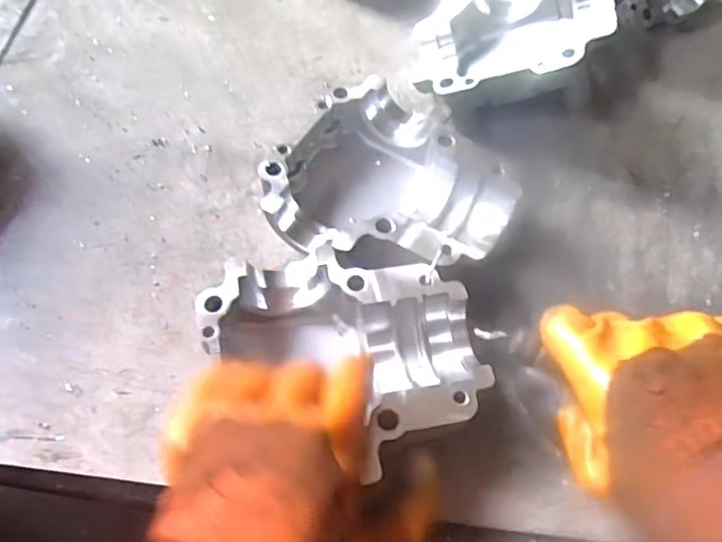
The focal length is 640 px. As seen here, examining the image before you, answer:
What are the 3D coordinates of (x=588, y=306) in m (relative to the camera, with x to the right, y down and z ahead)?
(0.142, 0.023, 0.408)

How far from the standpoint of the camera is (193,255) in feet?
1.367

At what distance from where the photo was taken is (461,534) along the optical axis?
0.351 m

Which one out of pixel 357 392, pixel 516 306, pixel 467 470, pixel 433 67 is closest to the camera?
pixel 357 392

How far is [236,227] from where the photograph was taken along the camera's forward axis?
1.415 ft

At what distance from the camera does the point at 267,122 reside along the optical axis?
1.582ft

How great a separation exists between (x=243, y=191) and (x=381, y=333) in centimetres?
15.2

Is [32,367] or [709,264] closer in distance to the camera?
[32,367]

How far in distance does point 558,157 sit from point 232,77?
255 mm

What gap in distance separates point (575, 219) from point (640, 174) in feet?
0.229

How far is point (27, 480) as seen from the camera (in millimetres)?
354

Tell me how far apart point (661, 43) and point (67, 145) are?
0.484 metres

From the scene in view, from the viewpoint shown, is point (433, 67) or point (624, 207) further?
point (433, 67)

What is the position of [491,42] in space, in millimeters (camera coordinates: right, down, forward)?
(102, -178, 507)

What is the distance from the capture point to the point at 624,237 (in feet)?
1.437

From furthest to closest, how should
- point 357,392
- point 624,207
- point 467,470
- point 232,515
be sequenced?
point 624,207, point 467,470, point 357,392, point 232,515

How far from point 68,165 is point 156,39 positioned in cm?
14.0

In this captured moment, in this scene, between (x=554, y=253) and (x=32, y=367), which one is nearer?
(x=32, y=367)

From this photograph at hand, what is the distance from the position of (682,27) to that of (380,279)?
15.20 inches

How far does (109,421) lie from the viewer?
1.172 feet

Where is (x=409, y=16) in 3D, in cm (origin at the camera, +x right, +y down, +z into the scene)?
(4.1, -21.6, 54.8)

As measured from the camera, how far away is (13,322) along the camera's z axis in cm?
38.7

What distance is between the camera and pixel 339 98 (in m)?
0.439
